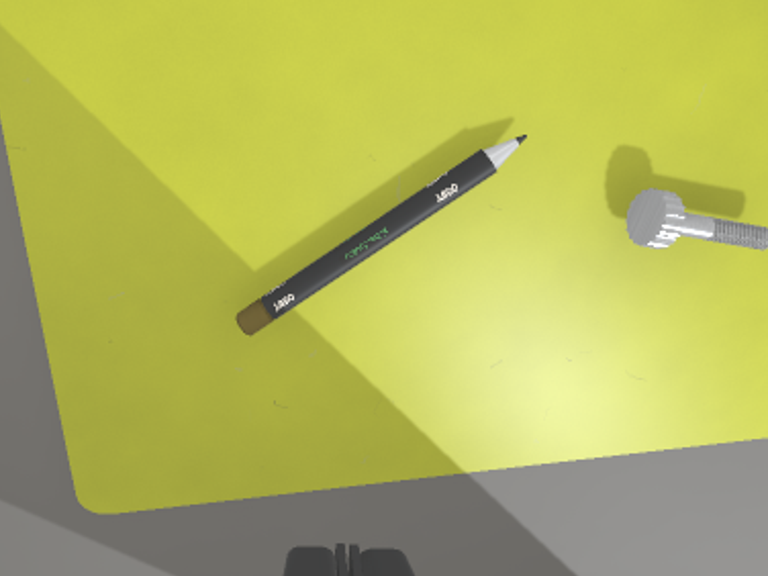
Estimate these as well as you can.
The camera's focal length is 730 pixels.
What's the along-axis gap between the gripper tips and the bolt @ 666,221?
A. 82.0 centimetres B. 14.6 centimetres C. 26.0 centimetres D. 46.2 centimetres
B.
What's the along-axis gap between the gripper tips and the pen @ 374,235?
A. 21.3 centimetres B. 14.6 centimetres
B.
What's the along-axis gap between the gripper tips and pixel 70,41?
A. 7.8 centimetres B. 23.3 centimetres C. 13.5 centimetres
C.
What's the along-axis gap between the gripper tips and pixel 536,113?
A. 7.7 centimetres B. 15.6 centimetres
B.
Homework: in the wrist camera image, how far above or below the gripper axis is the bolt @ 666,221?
Up 0.4 centimetres
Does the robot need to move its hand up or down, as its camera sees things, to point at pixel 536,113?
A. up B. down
A.
